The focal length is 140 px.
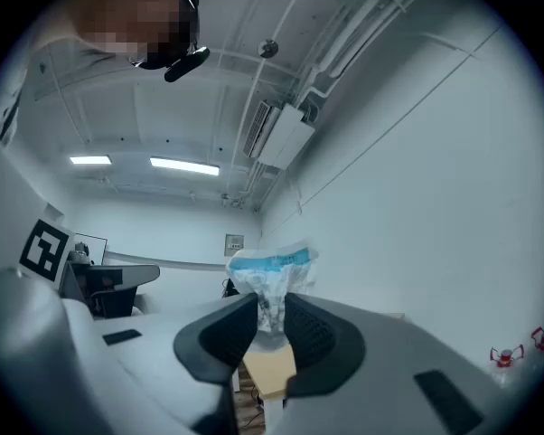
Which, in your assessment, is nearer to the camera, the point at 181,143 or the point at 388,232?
the point at 388,232

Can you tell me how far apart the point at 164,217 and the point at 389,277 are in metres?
4.082

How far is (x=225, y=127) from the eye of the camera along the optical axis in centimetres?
210.0

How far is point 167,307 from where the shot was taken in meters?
2.173

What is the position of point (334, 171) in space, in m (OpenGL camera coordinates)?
(0.748, 0.554, -1.522)

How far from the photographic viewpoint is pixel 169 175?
108.35 inches

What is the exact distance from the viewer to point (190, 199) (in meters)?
3.256

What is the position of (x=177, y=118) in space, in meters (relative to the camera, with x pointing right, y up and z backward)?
(-1.581, 1.701, -1.770)

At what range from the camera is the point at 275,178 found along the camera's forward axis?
2802 mm

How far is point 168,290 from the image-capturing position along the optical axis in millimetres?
2327

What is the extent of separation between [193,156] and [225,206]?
150.7cm

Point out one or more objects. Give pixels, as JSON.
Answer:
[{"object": "wrapper", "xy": [270, 269]}]

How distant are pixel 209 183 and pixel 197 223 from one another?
3.423ft

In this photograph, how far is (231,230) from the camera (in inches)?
134.22

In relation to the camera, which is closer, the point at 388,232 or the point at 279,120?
the point at 388,232

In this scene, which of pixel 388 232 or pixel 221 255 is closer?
pixel 388 232

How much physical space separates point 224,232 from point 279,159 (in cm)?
220.7

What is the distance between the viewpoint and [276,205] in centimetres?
300.8
